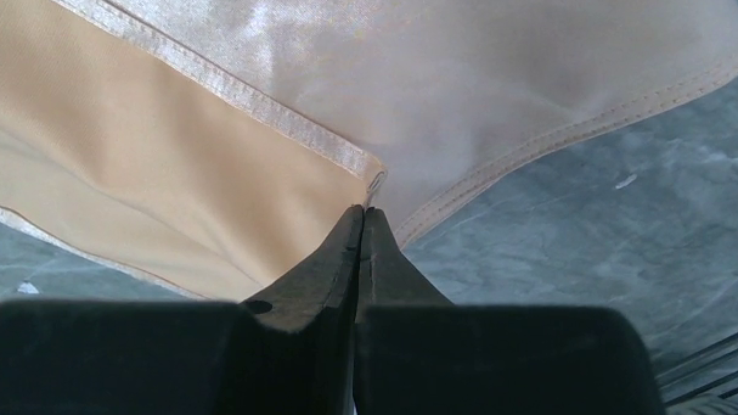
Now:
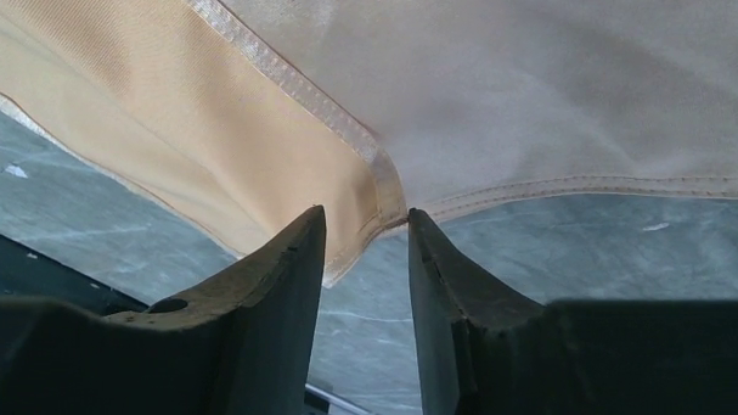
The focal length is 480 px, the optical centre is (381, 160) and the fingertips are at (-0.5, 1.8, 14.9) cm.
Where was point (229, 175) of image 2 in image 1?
[217, 227]
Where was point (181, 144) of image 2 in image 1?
[167, 210]
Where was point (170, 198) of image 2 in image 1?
[173, 275]
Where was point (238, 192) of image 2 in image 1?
[229, 242]
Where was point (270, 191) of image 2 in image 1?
[262, 230]
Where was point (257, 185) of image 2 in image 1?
[247, 228]
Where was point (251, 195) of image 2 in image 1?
[241, 242]
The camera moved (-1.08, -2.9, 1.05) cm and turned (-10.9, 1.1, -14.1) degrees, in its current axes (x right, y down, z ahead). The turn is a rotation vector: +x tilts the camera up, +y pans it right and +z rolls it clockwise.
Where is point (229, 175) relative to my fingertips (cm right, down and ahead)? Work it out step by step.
Same point in image 1: (217, 227)
Lens distortion: small
Corrected for the turn = (217, 227) rotated by (10.9, -1.1, 14.1) degrees = (207, 93)
Parallax in y = 93 − 175 = -82 px
Pixels from centre = 93 − 160 = -67 px
Depth = (focal length × move down − pixels from centre × move ahead) / parallax = (480 × (-2.9) − (-67) × 1.05) / (-82) = (-1392 − (-70.35)) / (-82) = -1321.65 / (-82) = 16.1 cm
Right of the camera = (x − centre x) × depth / focal length = (229 − 381) × 16.1 / 480 = -5.1 cm
Down from the camera = (y − centre y) × depth / focal length = (175 − 160) × 16.1 / 480 = 0.5 cm
From the fingertips = (right, down, depth) − fingertips = (-5.1, 0.5, 16.1) − (-0.5, 1.8, 14.9) = (-4.6, -1.3, 1.2) cm
Between the fingers? no
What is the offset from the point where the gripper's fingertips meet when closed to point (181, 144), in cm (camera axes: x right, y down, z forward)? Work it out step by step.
Same point in image 1: (167, 210)
Lens distortion: small
Corrected for the turn = (167, 210) rotated by (10.9, -1.1, 14.1) degrees = (159, 64)
Parallax in y = 64 − 144 = -80 px
Pixels from centre = 64 − 160 = -96 px
Depth = (focal length × move down − pixels from centre × move ahead) / parallax = (480 × (-2.9) − (-96) × 1.05) / (-80) = (-1392 − (-100.8)) / (-80) = -1291.2 / (-80) = 16.1 cm
Right of the camera = (x − centre x) × depth / focal length = (181 − 381) × 16.1 / 480 = -6.7 cm
Down from the camera = (y − centre y) × depth / focal length = (144 − 160) × 16.1 / 480 = -0.5 cm
From the fingertips = (right, down, depth) − fingertips = (-6.7, -0.5, 16.1) − (-0.5, 1.8, 14.9) = (-6.2, -2.3, 1.2) cm
Between the fingers? no
